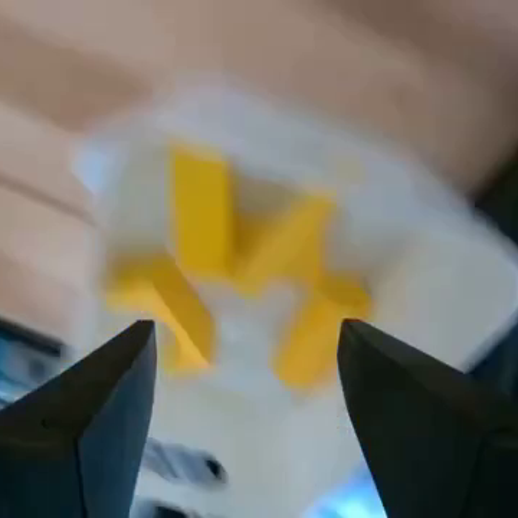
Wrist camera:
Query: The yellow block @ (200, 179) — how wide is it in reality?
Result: 2.9 centimeters.
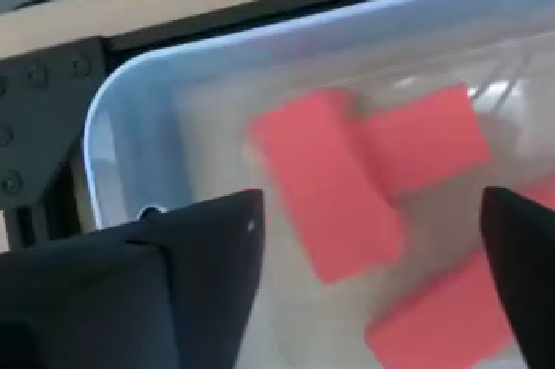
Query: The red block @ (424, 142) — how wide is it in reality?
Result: 4.0 centimeters.
